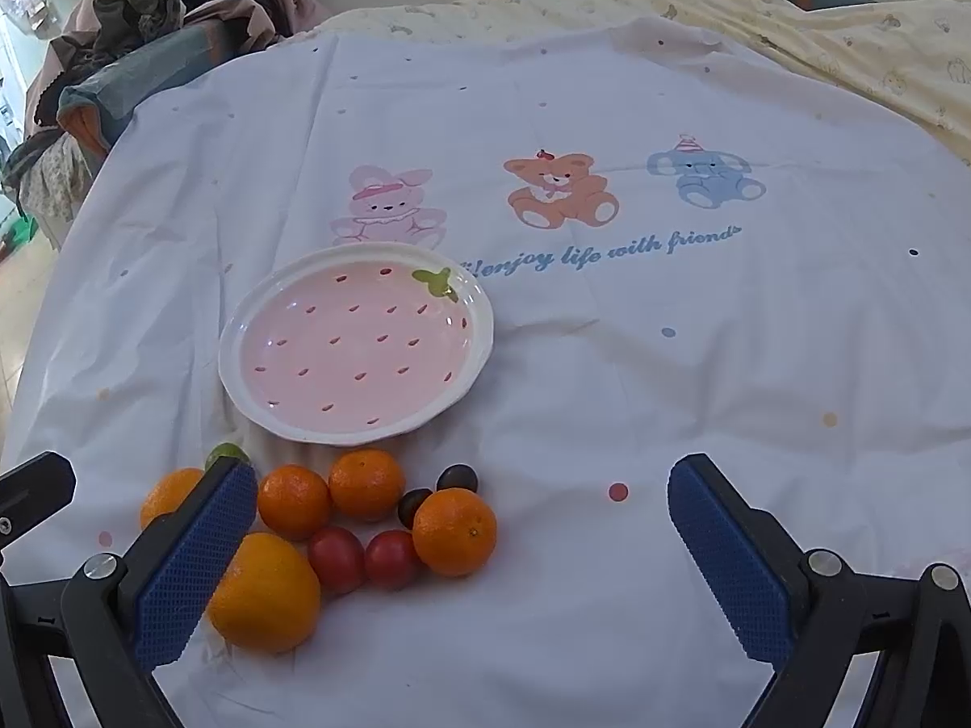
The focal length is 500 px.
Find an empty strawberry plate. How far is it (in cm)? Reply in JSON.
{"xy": [354, 346], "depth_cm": 36.9}
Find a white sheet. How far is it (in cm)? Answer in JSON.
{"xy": [645, 394], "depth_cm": 29.9}
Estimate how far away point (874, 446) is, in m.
0.231
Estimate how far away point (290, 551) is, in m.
0.219
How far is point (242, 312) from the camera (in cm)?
36.4
